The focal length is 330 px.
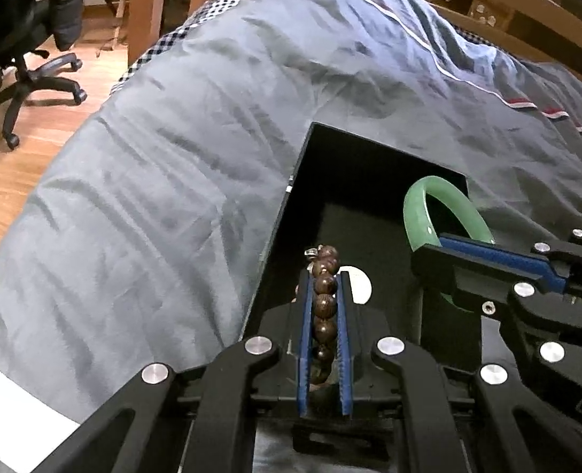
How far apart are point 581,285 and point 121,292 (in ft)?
0.695

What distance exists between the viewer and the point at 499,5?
628mm

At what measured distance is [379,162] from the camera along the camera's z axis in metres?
0.215

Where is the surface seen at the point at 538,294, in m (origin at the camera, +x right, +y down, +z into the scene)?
(0.076, 0.020, 0.080)

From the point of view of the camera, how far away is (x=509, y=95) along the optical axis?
405mm

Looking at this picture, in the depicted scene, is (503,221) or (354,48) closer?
(503,221)

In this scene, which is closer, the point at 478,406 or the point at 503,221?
the point at 478,406

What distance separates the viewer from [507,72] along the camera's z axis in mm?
425

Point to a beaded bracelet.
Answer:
(324,304)

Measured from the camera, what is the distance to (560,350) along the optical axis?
0.059 meters

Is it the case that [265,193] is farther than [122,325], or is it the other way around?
[265,193]

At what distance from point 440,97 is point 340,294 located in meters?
0.363

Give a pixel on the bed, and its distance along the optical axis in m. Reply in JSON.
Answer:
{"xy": [169, 149], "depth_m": 0.206}

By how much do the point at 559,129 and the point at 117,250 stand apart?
22.31 inches

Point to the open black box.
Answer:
(300, 192)

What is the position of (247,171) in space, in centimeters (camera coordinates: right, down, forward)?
(-3.2, -4.6, 23.4)

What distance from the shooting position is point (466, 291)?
0.100m

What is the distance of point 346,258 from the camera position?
0.235 metres

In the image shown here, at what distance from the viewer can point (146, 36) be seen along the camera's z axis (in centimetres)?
40.2

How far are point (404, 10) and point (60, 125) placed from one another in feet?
4.137
